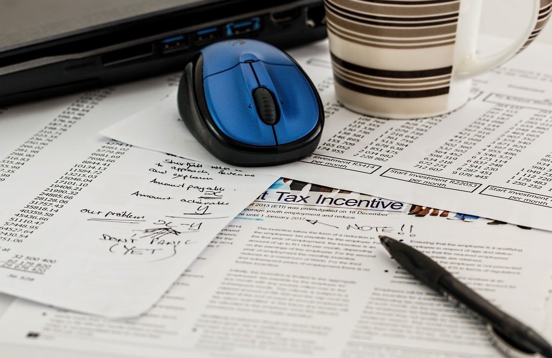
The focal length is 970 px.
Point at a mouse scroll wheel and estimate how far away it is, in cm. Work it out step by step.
Pixel: (266, 106)
Opposite edges: (258, 87), (274, 124)
Apparent size = √((274 - 258)² + (124 - 87)²) = 40 px
Actual size ≈ 1.7 cm
Depth = focal length × actual size / apparent size = 970 × 1.7 / 40 = 41.2 cm
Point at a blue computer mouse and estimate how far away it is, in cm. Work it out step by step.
Pixel: (250, 104)
Opposite edges: (184, 71), (319, 138)
Apparent size = √((319 - 184)² + (138 - 71)²) = 151 px
Actual size ≈ 6.5 cm
Depth = focal length × actual size / apparent size = 970 × 6.5 / 151 = 41.8 cm
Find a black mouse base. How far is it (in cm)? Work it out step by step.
Pixel: (225, 142)
Opposite edges: (178, 100), (294, 160)
Apparent size = √((294 - 178)² + (160 - 100)²) = 131 px
Actual size ≈ 5.6 cm
Depth = focal length × actual size / apparent size = 970 × 5.6 / 131 = 41.5 cm
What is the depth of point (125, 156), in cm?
43.3
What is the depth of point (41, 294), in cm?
34.9
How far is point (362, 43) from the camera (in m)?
0.43
